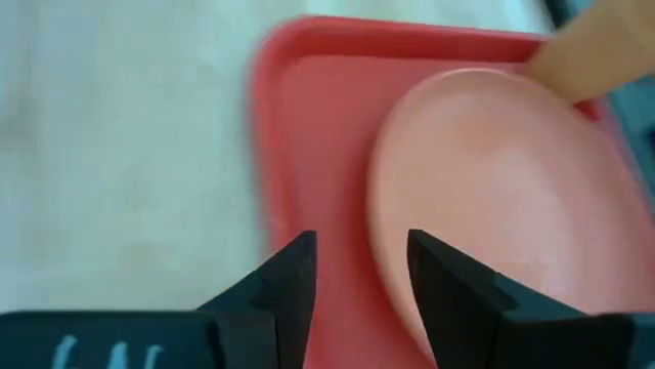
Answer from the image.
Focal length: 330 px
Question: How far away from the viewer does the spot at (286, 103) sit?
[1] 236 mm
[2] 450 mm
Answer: 1

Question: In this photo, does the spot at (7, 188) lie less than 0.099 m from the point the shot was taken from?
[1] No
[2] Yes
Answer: 1

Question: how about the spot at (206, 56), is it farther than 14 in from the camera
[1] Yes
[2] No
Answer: 2

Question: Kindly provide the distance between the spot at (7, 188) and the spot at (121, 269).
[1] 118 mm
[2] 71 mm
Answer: 2

